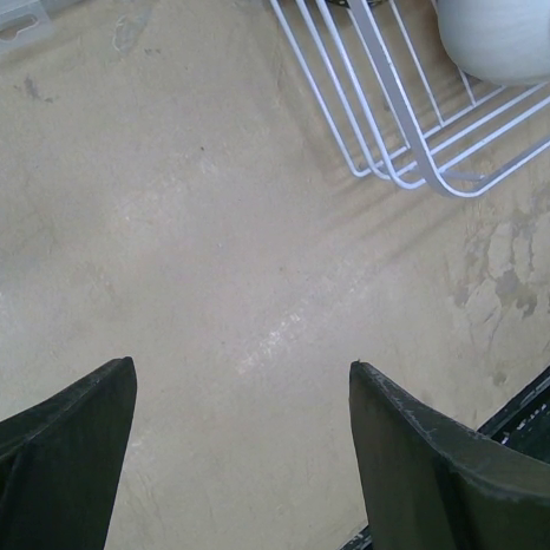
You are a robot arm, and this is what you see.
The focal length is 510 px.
The white bowl near 515,40 should sit in the middle of the final image. Trimming is not allowed, only adding canvas: which side, right or left?
A. right
B. left

A

To set a sponge in the same half of the image as the white bowl near 515,40, should the robot put it in the left or right half?
A. left
B. right

B

